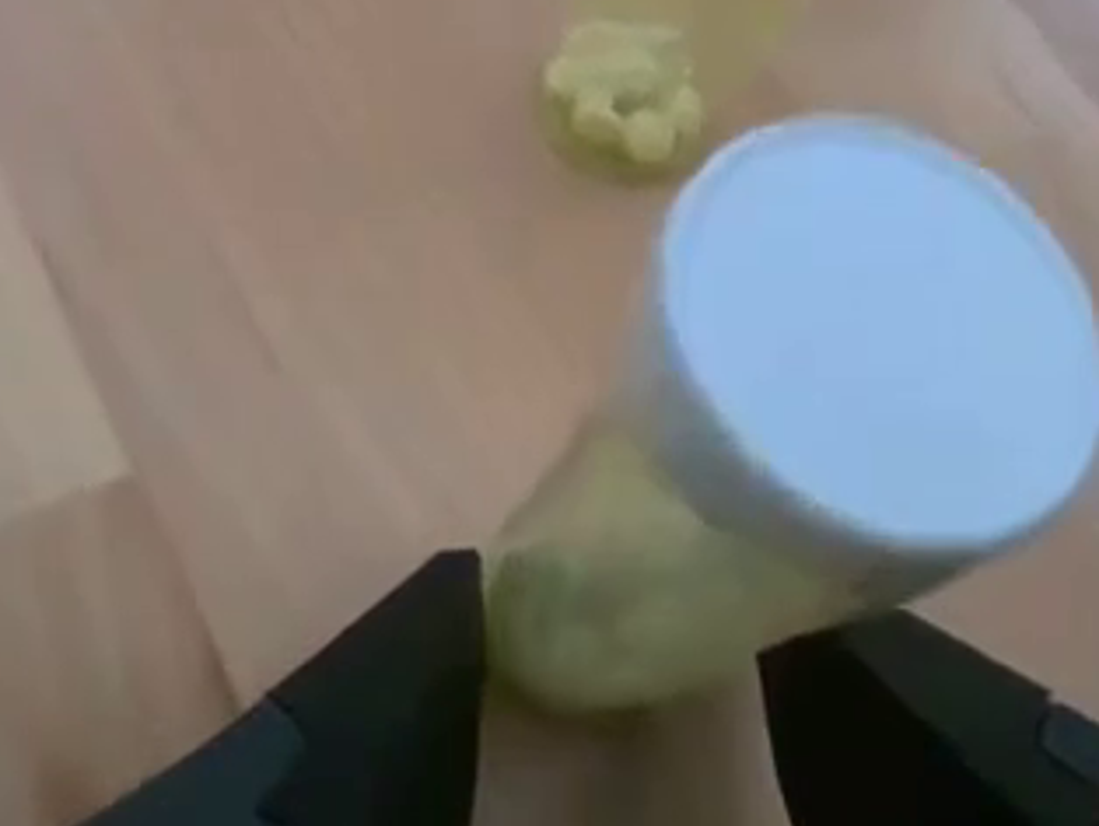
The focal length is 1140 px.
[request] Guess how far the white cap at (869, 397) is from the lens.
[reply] Somewhere near 6 cm.
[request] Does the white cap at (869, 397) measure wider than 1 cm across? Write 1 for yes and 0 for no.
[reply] 1
